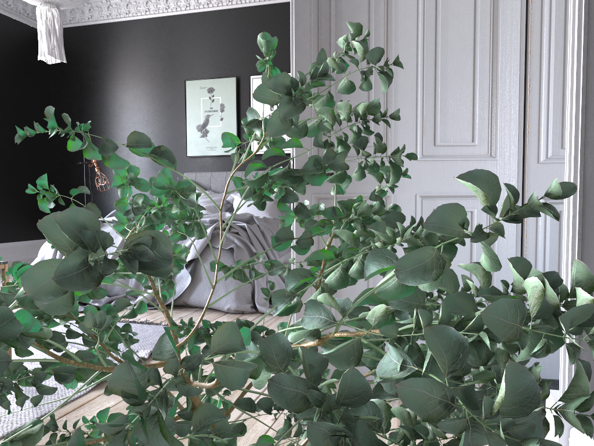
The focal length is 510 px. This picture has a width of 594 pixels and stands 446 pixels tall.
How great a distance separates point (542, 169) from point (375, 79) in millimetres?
890

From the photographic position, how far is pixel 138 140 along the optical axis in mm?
642

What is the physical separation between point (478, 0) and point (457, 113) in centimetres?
52

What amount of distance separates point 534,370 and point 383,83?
399 millimetres

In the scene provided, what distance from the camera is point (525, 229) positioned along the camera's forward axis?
246 centimetres

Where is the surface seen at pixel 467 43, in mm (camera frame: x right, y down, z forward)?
(797, -886, 2407)

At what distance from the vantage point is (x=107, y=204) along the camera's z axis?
776 cm

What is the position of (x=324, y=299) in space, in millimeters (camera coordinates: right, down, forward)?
(22, 53, 415)

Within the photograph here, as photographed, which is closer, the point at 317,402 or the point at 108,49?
the point at 317,402

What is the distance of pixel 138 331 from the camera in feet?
11.3

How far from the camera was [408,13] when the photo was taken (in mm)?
2382

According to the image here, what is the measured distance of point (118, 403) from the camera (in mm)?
2235

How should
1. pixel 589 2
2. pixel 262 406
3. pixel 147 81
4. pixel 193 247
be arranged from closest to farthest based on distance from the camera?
pixel 262 406
pixel 589 2
pixel 193 247
pixel 147 81

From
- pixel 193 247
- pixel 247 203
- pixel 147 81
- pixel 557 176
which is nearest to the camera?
pixel 557 176

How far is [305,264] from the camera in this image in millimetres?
2458

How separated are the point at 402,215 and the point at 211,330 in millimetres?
2979

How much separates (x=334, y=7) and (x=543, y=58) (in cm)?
100

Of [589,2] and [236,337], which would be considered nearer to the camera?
[236,337]

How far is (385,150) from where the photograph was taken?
2.16 feet

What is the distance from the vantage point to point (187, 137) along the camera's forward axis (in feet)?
23.9

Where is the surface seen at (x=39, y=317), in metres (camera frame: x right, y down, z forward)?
(-0.46, 0.15, 0.91)

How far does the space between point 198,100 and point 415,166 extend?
17.7ft

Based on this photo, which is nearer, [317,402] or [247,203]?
[317,402]
